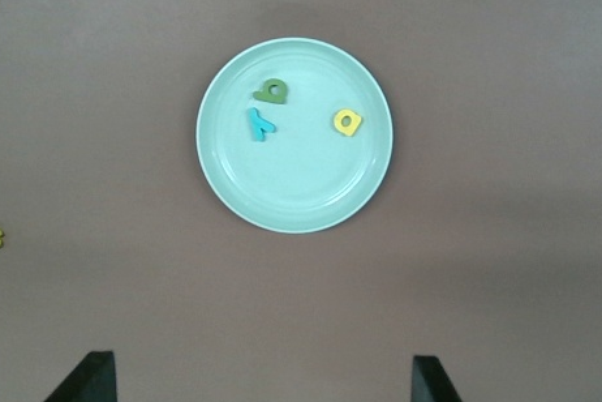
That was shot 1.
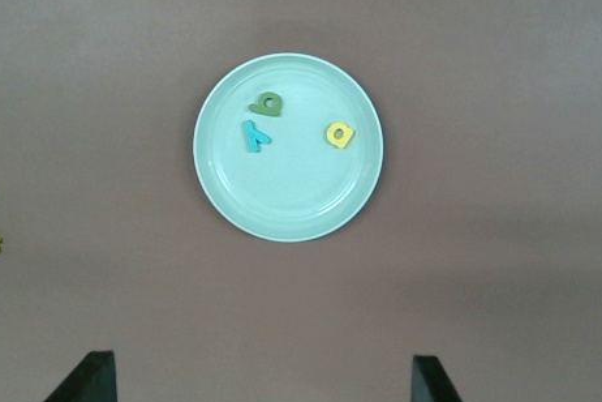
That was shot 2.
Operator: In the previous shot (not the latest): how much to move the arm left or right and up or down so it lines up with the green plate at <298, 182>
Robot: right by 12 millimetres; up by 16 millimetres
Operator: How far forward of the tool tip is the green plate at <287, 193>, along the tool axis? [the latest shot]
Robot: 397 millimetres
